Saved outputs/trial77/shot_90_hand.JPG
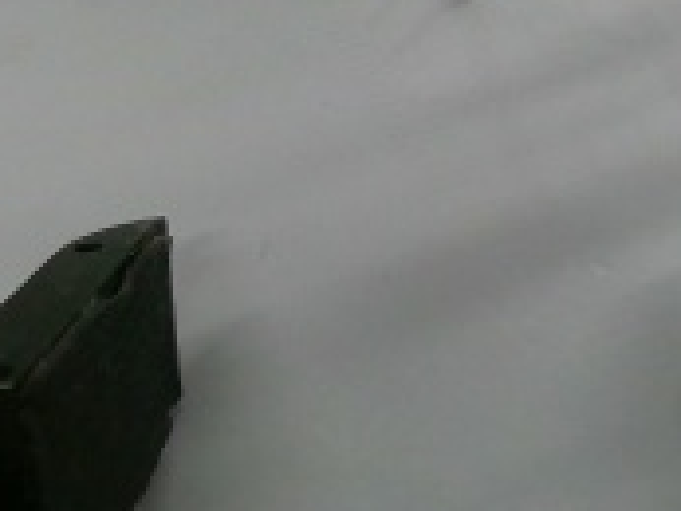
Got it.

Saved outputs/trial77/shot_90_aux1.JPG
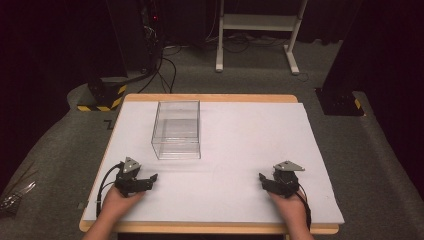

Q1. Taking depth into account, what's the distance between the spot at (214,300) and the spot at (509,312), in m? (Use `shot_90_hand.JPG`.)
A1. 0.039 meters.

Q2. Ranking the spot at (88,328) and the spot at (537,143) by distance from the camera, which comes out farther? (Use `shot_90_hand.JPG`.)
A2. The spot at (537,143).

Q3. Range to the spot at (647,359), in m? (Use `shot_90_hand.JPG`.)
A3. 0.107 meters.

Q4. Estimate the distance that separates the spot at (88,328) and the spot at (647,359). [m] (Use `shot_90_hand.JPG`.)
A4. 0.069 meters.

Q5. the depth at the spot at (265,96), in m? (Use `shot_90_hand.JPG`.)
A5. 0.129 meters.

